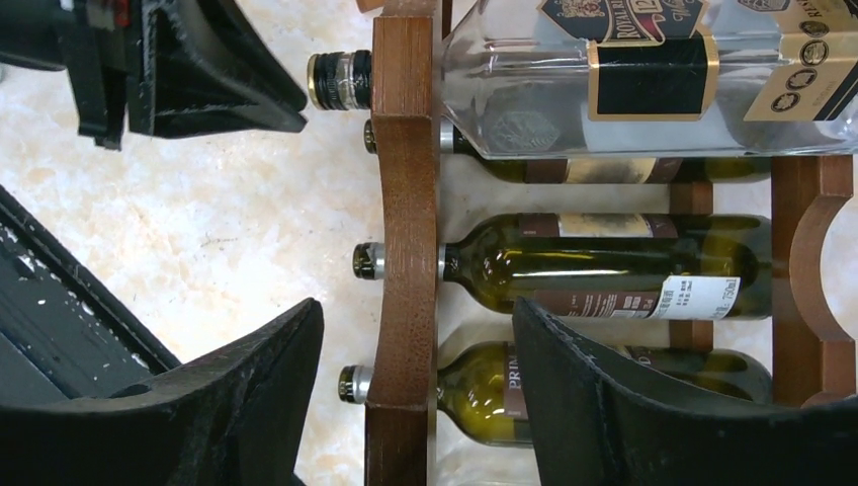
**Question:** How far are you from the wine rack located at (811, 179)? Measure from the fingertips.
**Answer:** About 21.4 centimeters.

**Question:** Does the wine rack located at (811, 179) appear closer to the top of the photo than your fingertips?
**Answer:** Yes.

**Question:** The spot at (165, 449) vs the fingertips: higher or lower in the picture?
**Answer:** Lower.

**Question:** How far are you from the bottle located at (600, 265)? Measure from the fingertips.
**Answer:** About 17.7 centimeters.

